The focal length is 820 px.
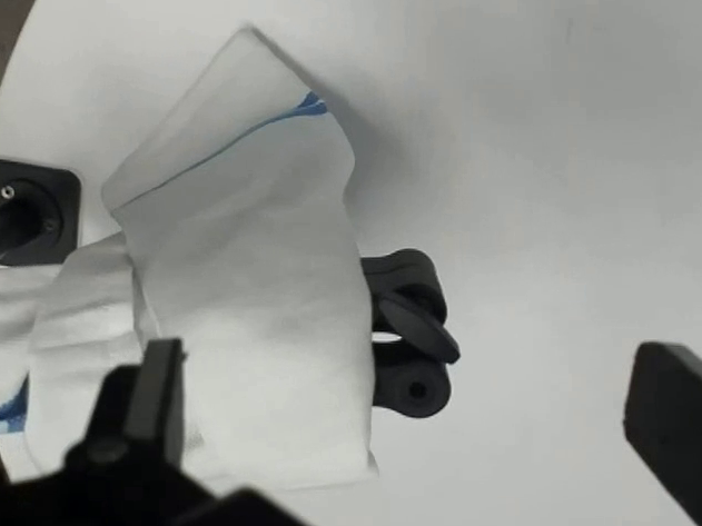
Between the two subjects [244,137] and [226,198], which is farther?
[244,137]

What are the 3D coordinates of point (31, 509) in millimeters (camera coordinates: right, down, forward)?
(-43, 33, 105)

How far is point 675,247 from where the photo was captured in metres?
0.562

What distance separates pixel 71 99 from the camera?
552 millimetres

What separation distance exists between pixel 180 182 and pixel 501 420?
12.22 inches

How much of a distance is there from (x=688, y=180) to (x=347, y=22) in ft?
0.780

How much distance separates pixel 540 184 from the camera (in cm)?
55.4

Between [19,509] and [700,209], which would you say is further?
[700,209]

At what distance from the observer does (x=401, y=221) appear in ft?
1.859

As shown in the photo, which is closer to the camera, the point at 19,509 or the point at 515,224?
the point at 19,509

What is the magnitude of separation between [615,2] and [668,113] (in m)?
0.076

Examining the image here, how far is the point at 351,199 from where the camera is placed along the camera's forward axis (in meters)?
0.564

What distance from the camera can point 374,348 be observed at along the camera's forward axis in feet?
1.121

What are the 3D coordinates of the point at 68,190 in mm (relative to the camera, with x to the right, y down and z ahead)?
(-201, -52, 563)

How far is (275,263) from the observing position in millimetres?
332

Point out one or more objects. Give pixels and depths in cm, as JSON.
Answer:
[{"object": "table", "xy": [649, 155], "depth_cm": 54.5}, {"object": "towel", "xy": [259, 288], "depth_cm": 32.3}]

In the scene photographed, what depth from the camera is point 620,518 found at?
24.59 inches

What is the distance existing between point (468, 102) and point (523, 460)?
0.867 feet
